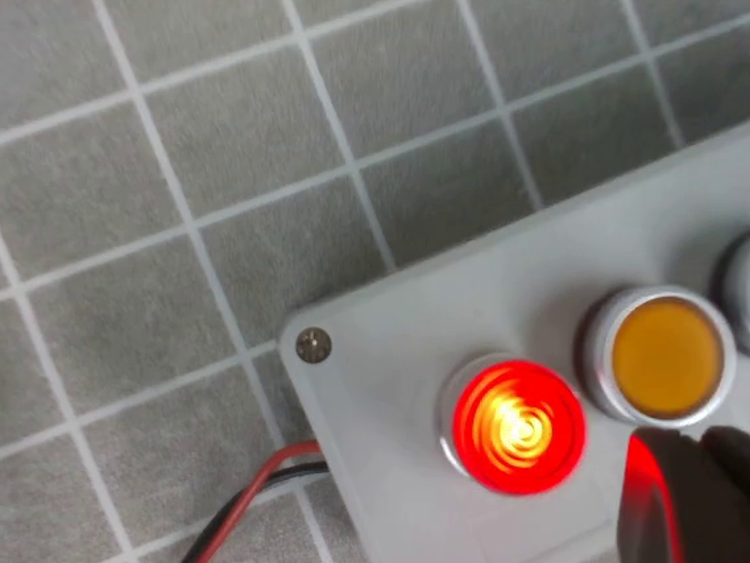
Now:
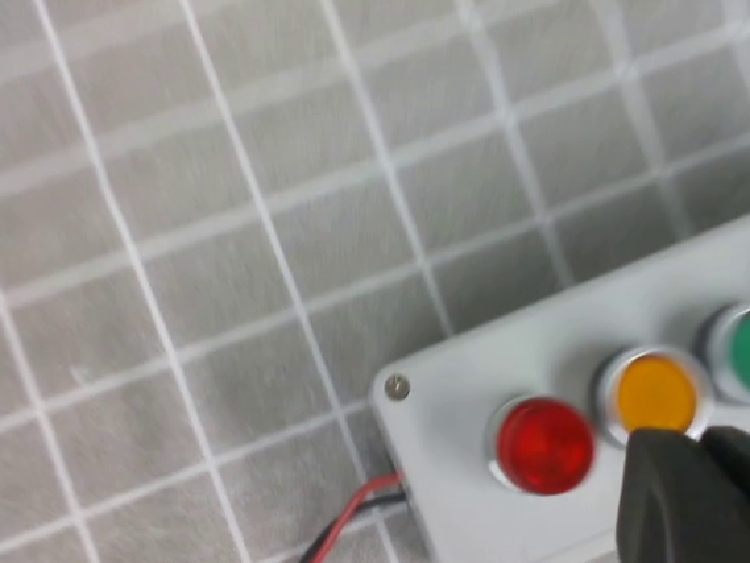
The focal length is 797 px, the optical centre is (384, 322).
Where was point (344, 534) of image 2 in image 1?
[253, 507]
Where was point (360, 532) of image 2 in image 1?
[274, 503]
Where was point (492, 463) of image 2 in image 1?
[445, 443]
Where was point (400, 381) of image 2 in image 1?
[317, 337]
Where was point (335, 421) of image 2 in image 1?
[240, 367]
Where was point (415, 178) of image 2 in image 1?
[338, 54]
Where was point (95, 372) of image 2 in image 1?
out of view
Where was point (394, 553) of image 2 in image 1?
[314, 528]
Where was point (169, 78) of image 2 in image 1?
out of view
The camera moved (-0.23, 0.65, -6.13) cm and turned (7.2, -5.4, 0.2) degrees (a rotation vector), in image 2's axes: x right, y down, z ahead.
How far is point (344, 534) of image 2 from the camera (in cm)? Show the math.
Same point in image 1: (253, 507)
Lens distortion: small
With the camera's turn undone = (253, 507) rotated by (-7.2, 5.4, -0.2) degrees = (327, 614)
Disparity in y = 614 − 534 = 80 px
Pixels from centre = 614 − 322 = 292 px
Depth = (focal length × move down − pixels from centre × move ahead) ÷ disparity = (797 × 0.65 − 292 × (-6.13)) ÷ 80 = (518.05 − (-1789.96)) ÷ 80 = 2308.01 ÷ 80 = 28.9 cm
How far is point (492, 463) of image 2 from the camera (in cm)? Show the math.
Same point in image 1: (445, 443)
Lens distortion: small
With the camera's turn undone = (445, 443) rotated by (-7.2, 5.4, -0.2) degrees = (525, 550)
Disparity in y = 550 − 463 = 87 px
Pixels from centre = 550 − 322 = 228 px
Depth = (focal length × move down − pixels from centre × move ahead) ÷ disparity = (797 × 0.65 − 228 × (-6.13)) ÷ 87 = (518.05 − (-1397.64)) ÷ 87 = 1915.69 ÷ 87 = 22.0 cm
